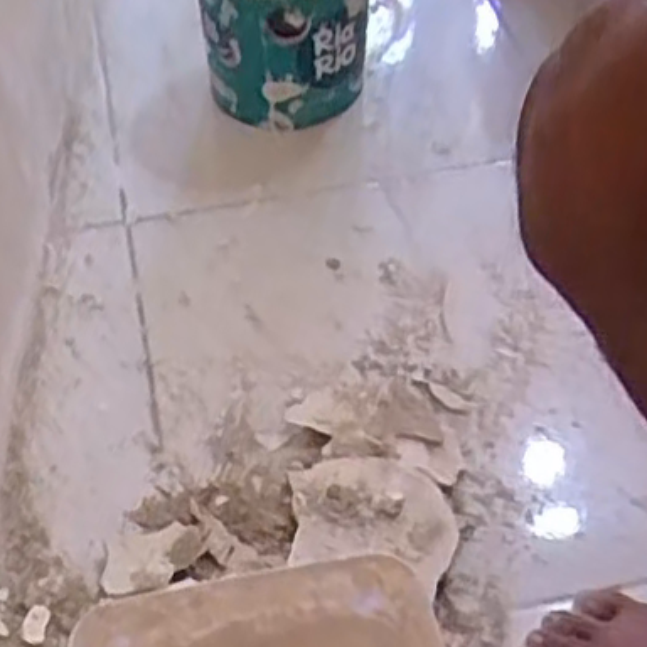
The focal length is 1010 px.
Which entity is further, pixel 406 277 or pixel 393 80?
pixel 393 80

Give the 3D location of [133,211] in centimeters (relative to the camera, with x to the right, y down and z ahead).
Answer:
(-16.5, -9.7, 87.0)

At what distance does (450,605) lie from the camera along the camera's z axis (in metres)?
0.629

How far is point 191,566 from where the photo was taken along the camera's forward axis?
641mm

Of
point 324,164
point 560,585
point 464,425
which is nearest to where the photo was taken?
point 560,585

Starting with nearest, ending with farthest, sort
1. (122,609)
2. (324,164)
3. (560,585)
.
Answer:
(122,609), (560,585), (324,164)

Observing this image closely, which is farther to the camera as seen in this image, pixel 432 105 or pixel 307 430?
pixel 432 105

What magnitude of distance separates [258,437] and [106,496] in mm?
113

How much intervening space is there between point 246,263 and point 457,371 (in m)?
0.193

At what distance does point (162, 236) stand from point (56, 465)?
0.238 m

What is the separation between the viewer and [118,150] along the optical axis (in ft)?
3.019

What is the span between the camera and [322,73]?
3.038 feet

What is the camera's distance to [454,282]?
2.655 ft

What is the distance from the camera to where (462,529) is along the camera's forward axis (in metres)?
0.662

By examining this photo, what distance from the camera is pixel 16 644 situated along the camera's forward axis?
610 millimetres

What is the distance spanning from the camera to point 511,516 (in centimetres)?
67.1

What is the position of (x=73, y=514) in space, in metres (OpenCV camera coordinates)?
(-0.170, 0.130, 0.675)

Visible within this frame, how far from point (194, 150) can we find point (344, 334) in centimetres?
24.2

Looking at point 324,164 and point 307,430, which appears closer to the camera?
point 307,430

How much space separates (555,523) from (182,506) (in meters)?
0.245

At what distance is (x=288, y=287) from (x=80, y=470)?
225 millimetres

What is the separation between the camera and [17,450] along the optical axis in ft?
2.301

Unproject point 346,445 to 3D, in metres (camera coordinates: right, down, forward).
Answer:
(0.015, 0.082, 0.679)
